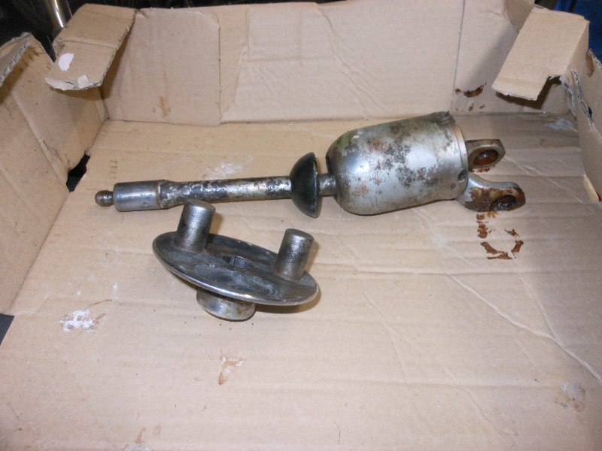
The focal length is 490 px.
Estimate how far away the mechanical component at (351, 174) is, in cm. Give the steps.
Edge pixels: (95, 198), (518, 184)
Actual size across the line of sight: about 30.0 cm
Size in pixels = sqrt((518 - 95)^2 + (198 - 184)^2) = 423 px
Depth = focal length * actual size / size in pixels = 490 * 30.0 / 423 = 34.8 cm
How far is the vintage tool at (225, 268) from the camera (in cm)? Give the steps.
Edge pixels: (152, 243), (318, 291)
Actual size across the line of sight: about 10.4 cm
Size in pixels = sqrt((318 - 152)^2 + (291 - 243)^2) = 173 px
Depth = focal length * actual size / size in pixels = 490 * 10.4 / 173 = 29.5 cm
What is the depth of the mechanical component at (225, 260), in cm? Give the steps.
Edge pixels: (152, 242), (318, 291)
Actual size across the line of sight: about 10.4 cm
Size in pixels = sqrt((318 - 152)^2 + (291 - 242)^2) = 173 px
Depth = focal length * actual size / size in pixels = 490 * 10.4 / 173 = 29.5 cm
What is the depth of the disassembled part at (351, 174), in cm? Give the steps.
Edge pixels: (95, 198), (518, 184)
Actual size across the line of sight: about 30.0 cm
Size in pixels = sqrt((518 - 95)^2 + (198 - 184)^2) = 423 px
Depth = focal length * actual size / size in pixels = 490 * 30.0 / 423 = 34.8 cm
